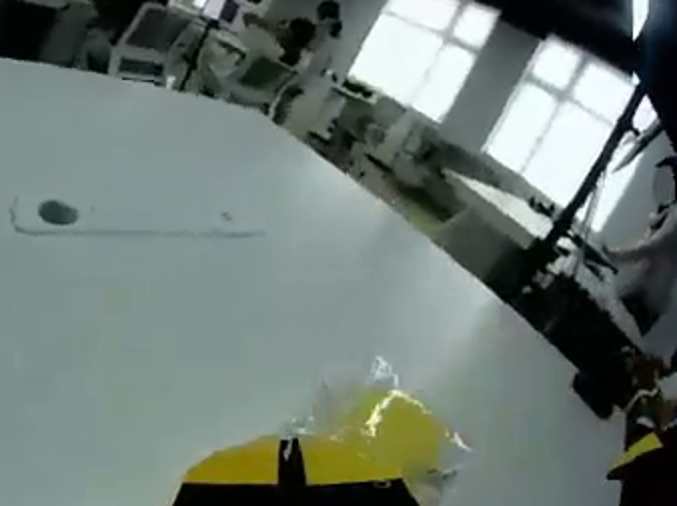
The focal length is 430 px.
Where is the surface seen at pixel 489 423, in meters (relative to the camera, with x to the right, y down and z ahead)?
(0.165, 0.181, 0.409)

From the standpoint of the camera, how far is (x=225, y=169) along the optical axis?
646 mm

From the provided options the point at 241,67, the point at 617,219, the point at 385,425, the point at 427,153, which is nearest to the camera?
the point at 385,425

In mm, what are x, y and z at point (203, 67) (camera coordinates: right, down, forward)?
(-1102, -1561, 3173)

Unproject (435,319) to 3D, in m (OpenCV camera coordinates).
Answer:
(0.133, 0.090, 0.563)

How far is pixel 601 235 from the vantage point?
12.781 feet

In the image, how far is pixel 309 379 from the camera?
1.116 ft

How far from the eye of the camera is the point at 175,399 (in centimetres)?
25.4

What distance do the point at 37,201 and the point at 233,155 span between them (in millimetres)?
423

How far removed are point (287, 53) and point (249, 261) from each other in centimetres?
251.9

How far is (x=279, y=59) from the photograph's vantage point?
2.579 m

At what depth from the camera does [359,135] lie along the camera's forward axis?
457.0 cm

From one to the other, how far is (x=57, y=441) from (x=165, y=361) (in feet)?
0.347

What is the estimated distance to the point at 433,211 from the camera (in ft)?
15.411

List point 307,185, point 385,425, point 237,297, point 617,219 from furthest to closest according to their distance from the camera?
point 617,219, point 307,185, point 237,297, point 385,425

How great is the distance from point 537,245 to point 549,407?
0.552 metres

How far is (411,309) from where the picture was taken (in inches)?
21.68

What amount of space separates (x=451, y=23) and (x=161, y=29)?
402.7 cm

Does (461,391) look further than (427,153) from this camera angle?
No

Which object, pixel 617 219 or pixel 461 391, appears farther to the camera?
pixel 617 219

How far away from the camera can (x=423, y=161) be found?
4.996 metres

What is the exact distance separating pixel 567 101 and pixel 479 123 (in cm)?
114.1
